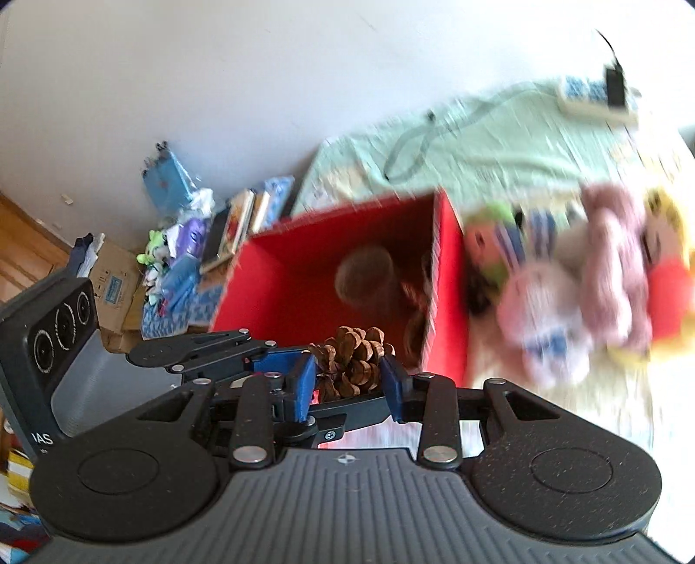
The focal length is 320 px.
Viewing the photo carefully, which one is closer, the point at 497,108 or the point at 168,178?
the point at 497,108

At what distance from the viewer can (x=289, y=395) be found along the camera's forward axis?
0.301 ft

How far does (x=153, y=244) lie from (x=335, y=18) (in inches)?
36.78

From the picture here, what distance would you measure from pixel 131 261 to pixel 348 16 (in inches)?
48.21

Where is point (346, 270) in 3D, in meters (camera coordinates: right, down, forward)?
(-0.003, -0.013, 0.404)

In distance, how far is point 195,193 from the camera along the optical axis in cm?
88.6

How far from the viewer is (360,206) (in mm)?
344

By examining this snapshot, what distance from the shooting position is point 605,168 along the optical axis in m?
0.329

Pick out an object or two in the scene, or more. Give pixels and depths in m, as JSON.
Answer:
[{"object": "open red box", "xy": [296, 278], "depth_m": 0.518}, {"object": "tape roll", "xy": [365, 278], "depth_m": 0.416}, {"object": "brown pine cone", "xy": [354, 360], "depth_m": 0.141}]

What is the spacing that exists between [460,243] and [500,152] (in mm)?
245

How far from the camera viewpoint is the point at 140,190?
3.463ft

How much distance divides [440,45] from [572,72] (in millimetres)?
275

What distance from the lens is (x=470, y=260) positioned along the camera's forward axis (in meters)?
0.322

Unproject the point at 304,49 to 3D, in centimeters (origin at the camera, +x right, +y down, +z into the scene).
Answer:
(-9.3, -47.5, 53.6)

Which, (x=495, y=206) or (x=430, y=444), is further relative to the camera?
(x=495, y=206)

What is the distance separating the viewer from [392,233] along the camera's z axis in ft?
1.221

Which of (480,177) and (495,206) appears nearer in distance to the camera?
(495,206)

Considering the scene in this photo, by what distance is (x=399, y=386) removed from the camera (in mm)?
99
